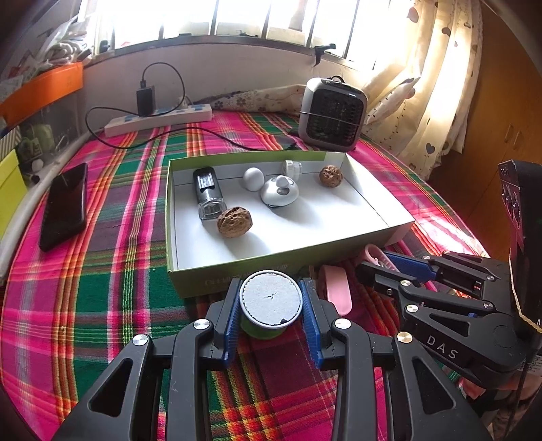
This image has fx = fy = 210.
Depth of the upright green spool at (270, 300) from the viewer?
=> 0.103 meters.
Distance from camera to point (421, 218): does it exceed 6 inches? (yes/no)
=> Yes.
